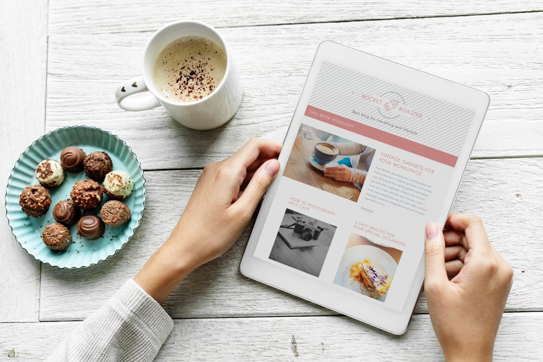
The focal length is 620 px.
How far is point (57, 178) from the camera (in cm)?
60.4
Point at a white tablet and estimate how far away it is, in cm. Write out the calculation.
Position in the image: (364, 184)
Opposite edges: (318, 304), (408, 67)
Size in pixels = sqrt((408 - 318)^2 + (304 - 67)^2) = 254 px
True size ≈ 24.3 cm
Depth = focal length * true size / size in pixels = 620 * 24.3 / 254 = 59.3 cm
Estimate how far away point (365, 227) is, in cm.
59.0
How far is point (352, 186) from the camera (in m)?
0.59
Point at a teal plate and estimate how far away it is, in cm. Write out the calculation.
Position in the image: (62, 192)
Opposite edges: (48, 264), (98, 128)
Size in pixels = sqrt((98 - 48)^2 + (264 - 128)^2) = 145 px
True size ≈ 14.3 cm
Depth = focal length * true size / size in pixels = 620 * 14.3 / 145 = 61.1 cm
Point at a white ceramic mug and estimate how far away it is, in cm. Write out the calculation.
Position in the image: (187, 110)
Opposite edges: (142, 69), (240, 100)
Size in pixels = sqrt((240 - 142)^2 + (100 - 69)^2) = 103 px
True size ≈ 9.4 cm
Depth = focal length * true size / size in pixels = 620 * 9.4 / 103 = 56.6 cm
